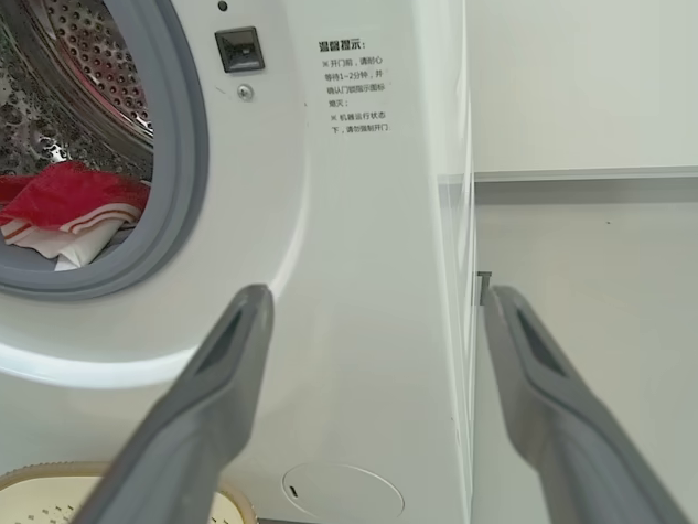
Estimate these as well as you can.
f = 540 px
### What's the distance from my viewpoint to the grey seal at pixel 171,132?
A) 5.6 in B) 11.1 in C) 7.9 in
B) 11.1 in

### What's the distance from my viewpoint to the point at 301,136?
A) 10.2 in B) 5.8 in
A) 10.2 in

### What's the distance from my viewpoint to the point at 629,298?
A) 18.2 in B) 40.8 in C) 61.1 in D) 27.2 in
D) 27.2 in

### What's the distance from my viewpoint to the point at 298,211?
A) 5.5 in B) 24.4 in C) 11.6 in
C) 11.6 in

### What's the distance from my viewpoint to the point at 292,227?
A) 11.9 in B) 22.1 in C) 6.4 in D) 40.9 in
A) 11.9 in

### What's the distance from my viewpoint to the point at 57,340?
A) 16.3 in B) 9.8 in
A) 16.3 in

